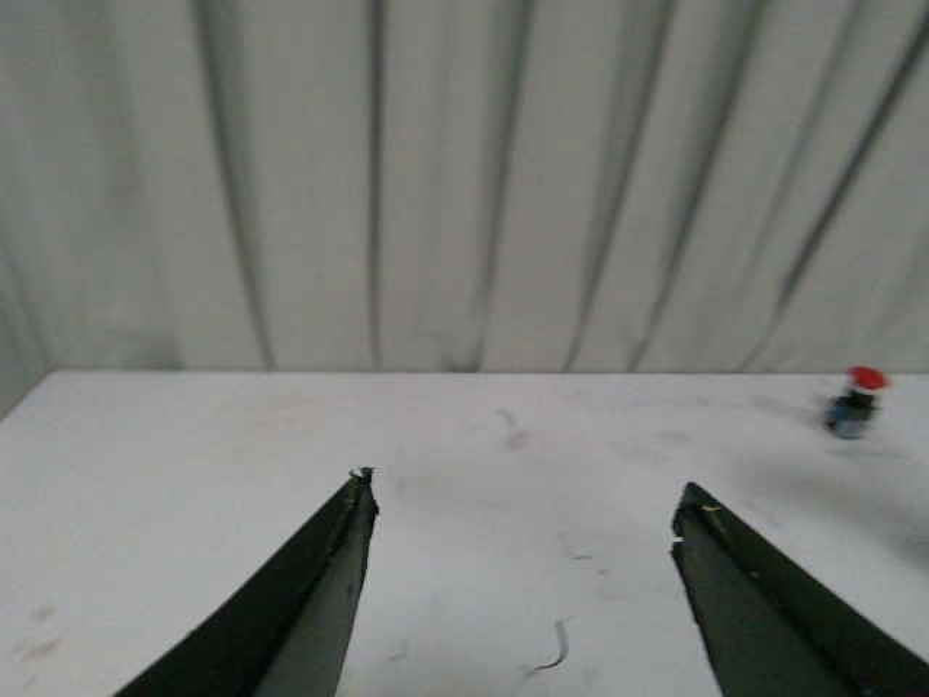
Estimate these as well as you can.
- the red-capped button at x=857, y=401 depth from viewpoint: 62 cm
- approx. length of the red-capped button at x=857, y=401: 8 cm
